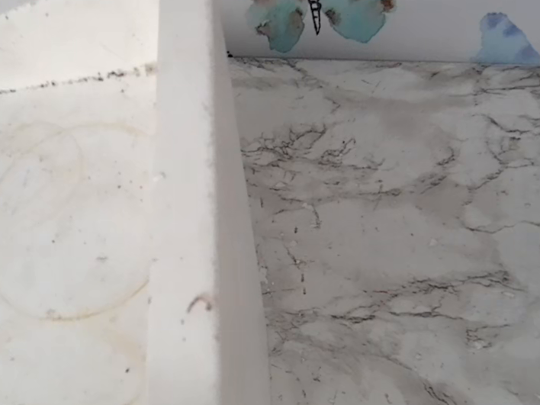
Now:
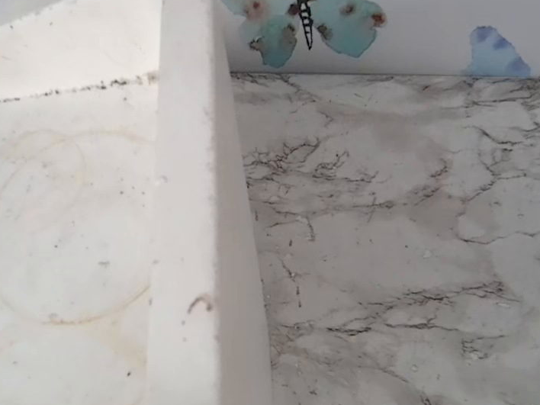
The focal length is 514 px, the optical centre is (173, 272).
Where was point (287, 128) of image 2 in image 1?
[293, 114]
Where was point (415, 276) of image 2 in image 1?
[420, 264]
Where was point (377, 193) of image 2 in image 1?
[384, 180]
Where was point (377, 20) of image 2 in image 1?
[387, 5]
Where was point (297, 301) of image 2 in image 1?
[302, 288]
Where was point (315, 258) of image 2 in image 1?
[320, 246]
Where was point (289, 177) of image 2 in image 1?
[295, 163]
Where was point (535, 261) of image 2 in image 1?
out of view
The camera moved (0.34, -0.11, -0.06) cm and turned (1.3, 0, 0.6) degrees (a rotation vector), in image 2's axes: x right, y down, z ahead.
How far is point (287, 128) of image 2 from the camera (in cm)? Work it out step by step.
Match in image 1: (293, 114)
Lens distortion: small, but non-square pixels can throw off triangulation
Depth by eye ≈ 45.0 cm
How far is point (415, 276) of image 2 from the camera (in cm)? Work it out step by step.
Match in image 1: (420, 264)
Lens distortion: small
With the camera's turn undone = (420, 264) rotated by (-1.3, 0, -0.6) degrees = (420, 273)
Disparity in x = 420 - 415 = 5 px, too small to triangulate
Depth by eye ≈ 37.1 cm
